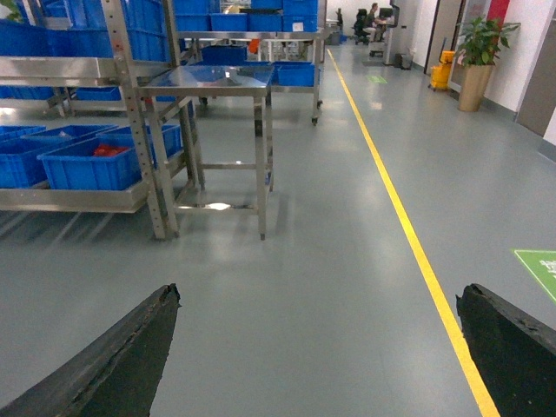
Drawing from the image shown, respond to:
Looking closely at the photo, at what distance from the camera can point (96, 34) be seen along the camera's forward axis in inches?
65.07

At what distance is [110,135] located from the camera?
191.3cm

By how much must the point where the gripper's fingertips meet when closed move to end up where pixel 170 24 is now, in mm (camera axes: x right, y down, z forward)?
(-608, -1045, 1748)

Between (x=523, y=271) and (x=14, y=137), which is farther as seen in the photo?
(x=14, y=137)

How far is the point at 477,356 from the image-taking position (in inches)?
3.59

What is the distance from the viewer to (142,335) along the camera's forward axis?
7.8cm

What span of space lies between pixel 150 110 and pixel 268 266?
2.850ft

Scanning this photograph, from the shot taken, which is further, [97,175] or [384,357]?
[97,175]

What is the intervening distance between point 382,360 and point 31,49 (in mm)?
2015

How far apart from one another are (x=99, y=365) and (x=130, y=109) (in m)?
1.576

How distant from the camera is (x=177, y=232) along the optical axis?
6.040 ft

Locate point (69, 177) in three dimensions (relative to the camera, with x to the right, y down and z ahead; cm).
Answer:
(-94.1, -17.1, 153.3)

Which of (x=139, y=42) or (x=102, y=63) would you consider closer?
(x=102, y=63)

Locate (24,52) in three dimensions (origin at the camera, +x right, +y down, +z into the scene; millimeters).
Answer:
(-1164, -739, 1569)

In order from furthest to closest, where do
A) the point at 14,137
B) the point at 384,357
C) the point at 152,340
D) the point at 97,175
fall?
the point at 14,137 > the point at 97,175 > the point at 384,357 > the point at 152,340

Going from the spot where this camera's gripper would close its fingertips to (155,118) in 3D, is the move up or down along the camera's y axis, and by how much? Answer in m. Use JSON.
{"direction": "up", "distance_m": 0.451}

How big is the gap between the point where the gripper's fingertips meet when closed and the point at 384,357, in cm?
125.9

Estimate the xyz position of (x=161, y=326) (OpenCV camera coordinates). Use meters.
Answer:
(-0.031, 0.028, 0.087)

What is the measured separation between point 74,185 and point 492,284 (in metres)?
1.911

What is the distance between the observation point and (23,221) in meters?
2.016

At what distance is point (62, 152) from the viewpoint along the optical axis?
5.390 feet

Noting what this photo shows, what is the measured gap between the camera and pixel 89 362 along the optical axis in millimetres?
69

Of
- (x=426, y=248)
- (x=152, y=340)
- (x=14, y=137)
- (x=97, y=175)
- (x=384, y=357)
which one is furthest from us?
(x=14, y=137)

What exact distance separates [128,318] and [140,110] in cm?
157.9

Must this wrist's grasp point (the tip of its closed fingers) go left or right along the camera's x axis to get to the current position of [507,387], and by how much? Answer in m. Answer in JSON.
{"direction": "right", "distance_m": 0.044}

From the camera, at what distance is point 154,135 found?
1.557 metres
